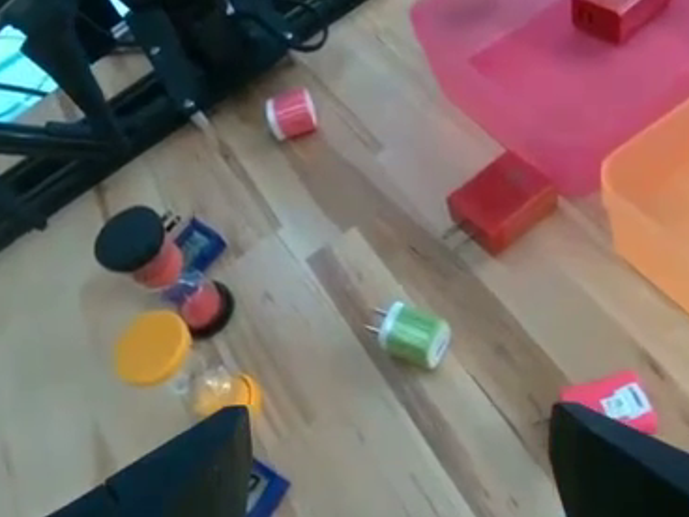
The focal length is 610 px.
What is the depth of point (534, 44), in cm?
47.4
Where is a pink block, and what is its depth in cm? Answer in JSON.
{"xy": [611, 396], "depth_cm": 30.3}
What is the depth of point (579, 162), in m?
0.37
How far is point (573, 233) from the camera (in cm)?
38.9
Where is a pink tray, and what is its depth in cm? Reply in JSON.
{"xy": [560, 90], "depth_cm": 44.4}
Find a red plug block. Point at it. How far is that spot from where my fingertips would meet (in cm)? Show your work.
Where the fingertips would meet: at (412, 425), depth ≈ 10.9 cm
Red plug block: at (506, 197), depth ≈ 38.6 cm
Forward = object depth - fingertip depth = 38.6 - 10.9 = 27.7 cm
Right of the fingertips ≈ 8.7 cm
Down from the fingertips ≈ -9.8 cm
Total distance = √(forward² + right² + down²) = √(27.7² + 8.7² + (-9.8)²) = 30.6 cm
